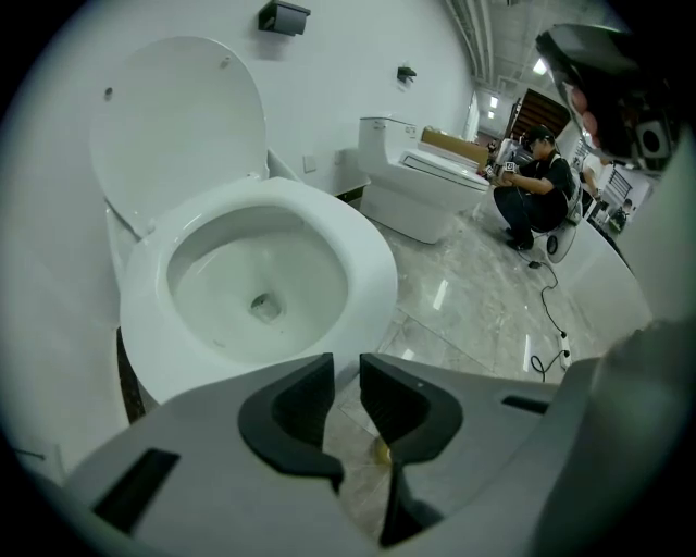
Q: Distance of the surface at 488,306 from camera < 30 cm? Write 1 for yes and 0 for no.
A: 0
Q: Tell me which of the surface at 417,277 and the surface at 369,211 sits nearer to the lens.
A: The surface at 417,277
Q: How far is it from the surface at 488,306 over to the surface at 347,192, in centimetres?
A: 117.3 cm
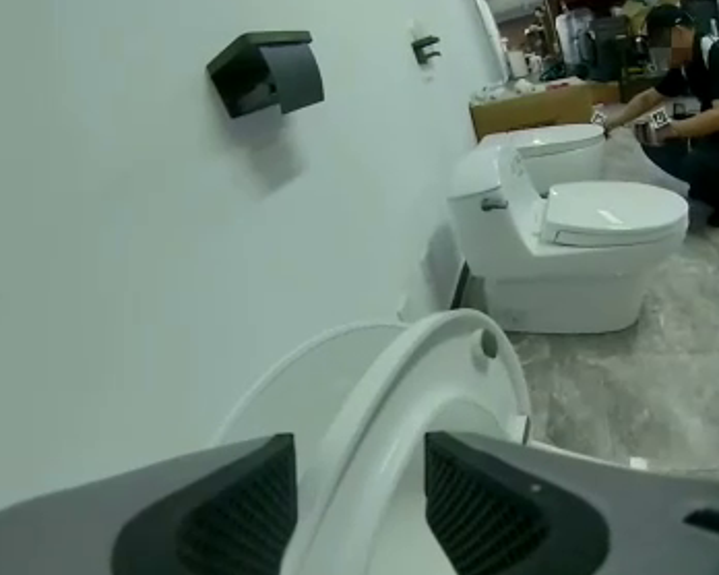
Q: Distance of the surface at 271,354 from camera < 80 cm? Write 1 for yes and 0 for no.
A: 1
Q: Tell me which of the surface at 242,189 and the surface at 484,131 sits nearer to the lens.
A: The surface at 242,189
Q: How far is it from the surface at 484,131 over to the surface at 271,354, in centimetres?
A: 225.1 cm
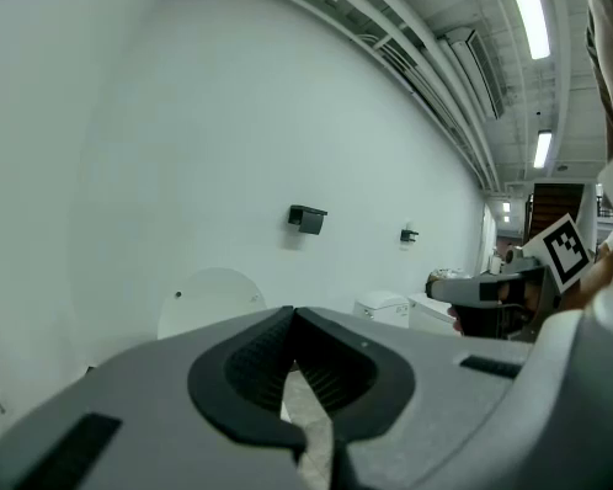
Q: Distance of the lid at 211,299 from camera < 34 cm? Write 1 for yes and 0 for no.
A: 0
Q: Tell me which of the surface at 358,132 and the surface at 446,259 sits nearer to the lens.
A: The surface at 358,132
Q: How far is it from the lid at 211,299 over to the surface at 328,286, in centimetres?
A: 80.4 cm
